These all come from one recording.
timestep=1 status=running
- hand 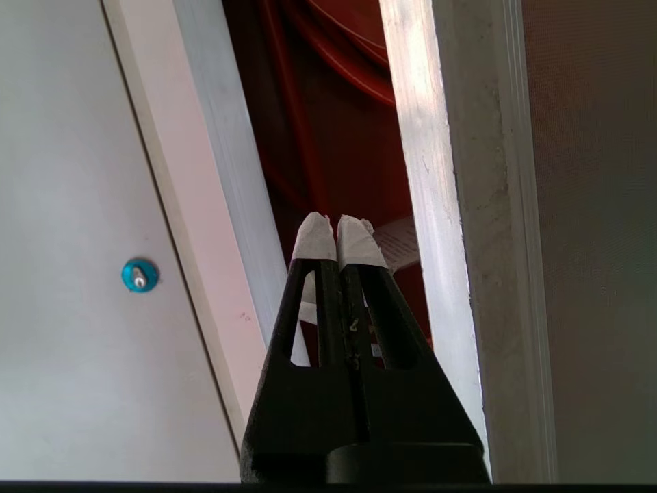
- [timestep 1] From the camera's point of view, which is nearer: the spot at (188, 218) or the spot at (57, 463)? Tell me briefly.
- It's the spot at (188, 218).
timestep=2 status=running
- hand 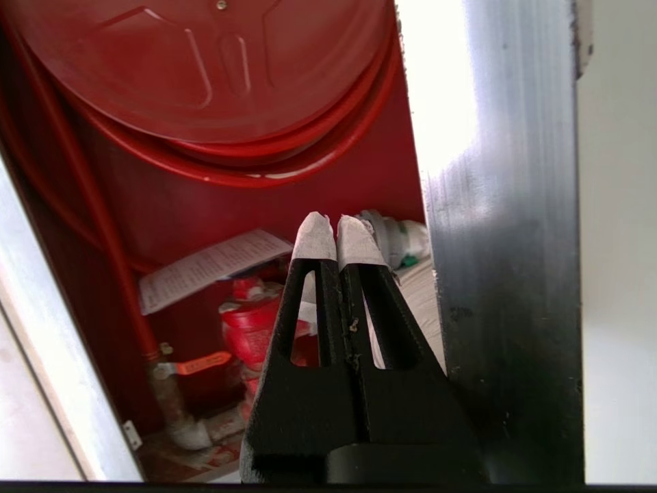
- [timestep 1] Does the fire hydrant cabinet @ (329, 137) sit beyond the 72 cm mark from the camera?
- no
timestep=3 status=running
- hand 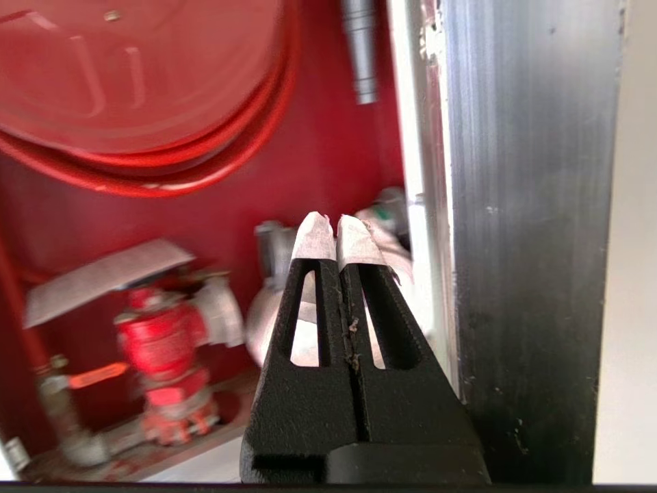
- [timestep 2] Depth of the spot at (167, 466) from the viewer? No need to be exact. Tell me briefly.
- The spot at (167, 466) sits about 62 cm away.
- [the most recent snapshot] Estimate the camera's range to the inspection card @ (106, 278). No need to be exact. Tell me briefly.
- Depth: 53 cm.
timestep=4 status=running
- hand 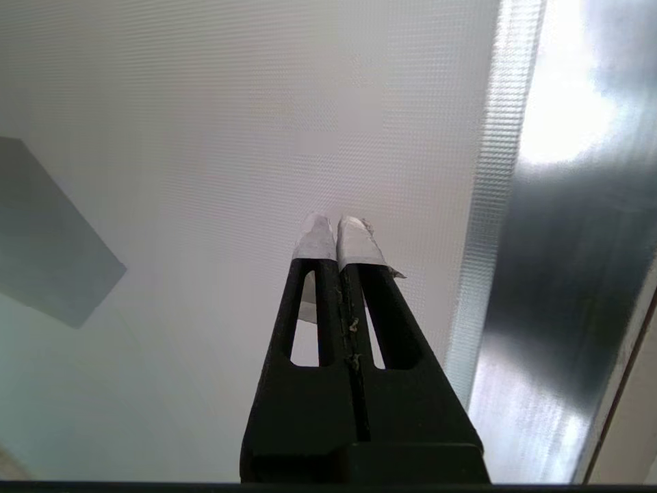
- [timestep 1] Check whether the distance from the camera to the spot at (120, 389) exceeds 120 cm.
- no
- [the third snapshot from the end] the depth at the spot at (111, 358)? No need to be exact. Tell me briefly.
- Maybe 62 cm.
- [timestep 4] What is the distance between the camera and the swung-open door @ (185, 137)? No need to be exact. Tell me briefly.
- Close to 22 cm.
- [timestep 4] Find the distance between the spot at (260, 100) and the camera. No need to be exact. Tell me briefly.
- That's 20 cm.
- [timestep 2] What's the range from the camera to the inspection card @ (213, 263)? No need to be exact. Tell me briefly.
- 58 cm, roughly.
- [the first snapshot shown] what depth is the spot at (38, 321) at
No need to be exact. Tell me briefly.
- It's 61 cm away.
